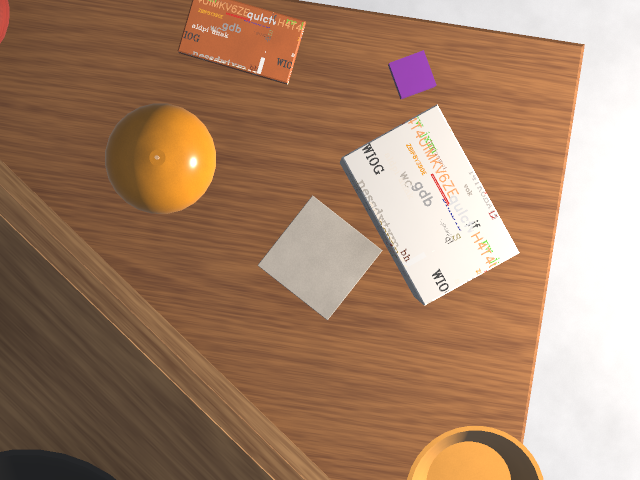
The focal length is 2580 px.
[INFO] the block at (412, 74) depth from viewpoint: 1.70 metres.
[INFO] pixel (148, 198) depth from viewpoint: 1.67 metres.
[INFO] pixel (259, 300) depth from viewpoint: 1.72 metres.
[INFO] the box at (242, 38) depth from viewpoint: 1.70 metres.
